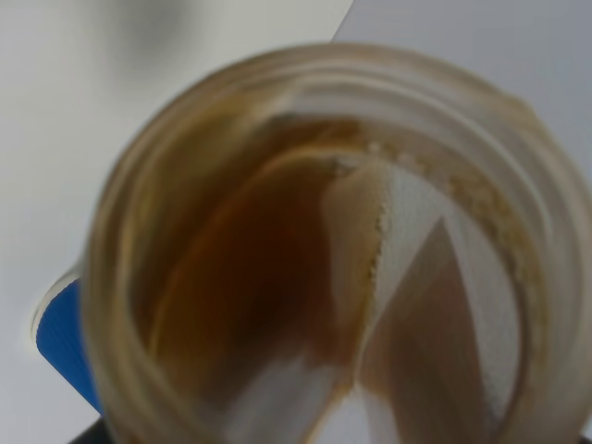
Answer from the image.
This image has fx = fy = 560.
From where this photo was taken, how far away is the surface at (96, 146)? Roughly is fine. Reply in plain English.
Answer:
In camera coordinates, the surface at (96, 146) has a depth of 0.27 m.
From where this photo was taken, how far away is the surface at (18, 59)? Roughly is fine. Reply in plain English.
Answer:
In camera coordinates, the surface at (18, 59) has a depth of 0.21 m.
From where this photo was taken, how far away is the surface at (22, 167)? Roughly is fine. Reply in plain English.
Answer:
In camera coordinates, the surface at (22, 167) has a depth of 0.24 m.
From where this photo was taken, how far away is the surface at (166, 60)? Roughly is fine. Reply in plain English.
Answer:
In camera coordinates, the surface at (166, 60) has a depth of 0.29 m.
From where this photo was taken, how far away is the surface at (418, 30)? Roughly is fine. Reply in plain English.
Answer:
In camera coordinates, the surface at (418, 30) has a depth of 0.51 m.
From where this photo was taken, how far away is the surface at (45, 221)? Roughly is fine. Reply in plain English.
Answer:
In camera coordinates, the surface at (45, 221) has a depth of 0.27 m.
